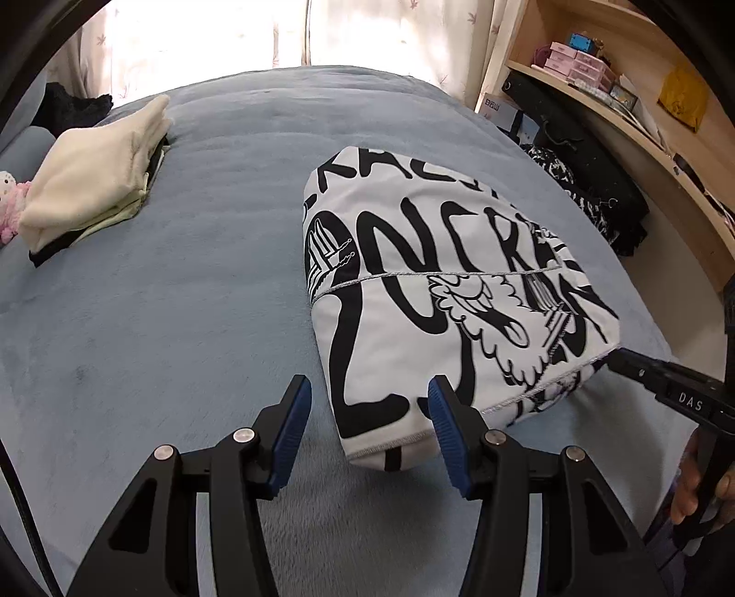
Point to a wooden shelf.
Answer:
(670,165)

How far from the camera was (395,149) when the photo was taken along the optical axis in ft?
1.530

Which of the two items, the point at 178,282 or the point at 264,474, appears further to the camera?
the point at 178,282

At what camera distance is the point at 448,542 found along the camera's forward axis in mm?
148

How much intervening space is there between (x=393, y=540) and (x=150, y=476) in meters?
0.171

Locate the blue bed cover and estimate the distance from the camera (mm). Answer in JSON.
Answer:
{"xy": [184, 299], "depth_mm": 234}

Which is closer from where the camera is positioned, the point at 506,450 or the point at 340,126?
the point at 506,450

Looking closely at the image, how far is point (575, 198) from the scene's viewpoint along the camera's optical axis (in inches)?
24.39

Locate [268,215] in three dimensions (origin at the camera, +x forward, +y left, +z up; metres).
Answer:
(0.309, 0.115, 0.114)

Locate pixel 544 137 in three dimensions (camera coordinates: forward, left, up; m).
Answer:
(0.635, -0.569, 0.552)

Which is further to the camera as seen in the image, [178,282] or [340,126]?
[340,126]

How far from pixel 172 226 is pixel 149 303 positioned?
0.383ft

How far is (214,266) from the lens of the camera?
0.260 m

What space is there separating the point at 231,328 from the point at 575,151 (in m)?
0.946

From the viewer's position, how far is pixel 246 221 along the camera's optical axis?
0.300 meters

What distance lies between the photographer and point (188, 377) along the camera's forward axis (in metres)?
0.195

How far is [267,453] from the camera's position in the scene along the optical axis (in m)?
0.072

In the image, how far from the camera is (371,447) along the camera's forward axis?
0.423 ft

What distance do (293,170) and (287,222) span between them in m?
0.120
